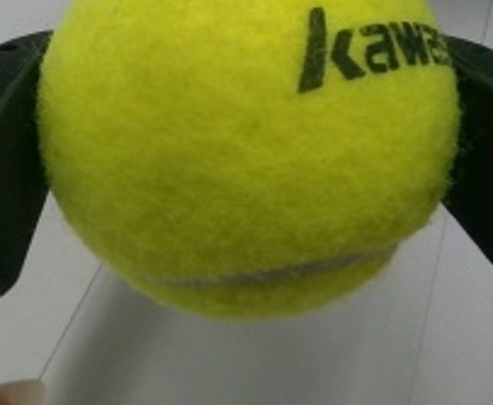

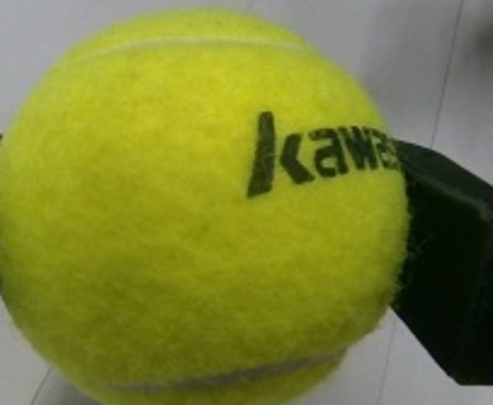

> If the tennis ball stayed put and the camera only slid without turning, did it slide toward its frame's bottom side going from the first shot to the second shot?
No
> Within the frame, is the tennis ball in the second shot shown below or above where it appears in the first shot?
Below
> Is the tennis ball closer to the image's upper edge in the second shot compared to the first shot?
No
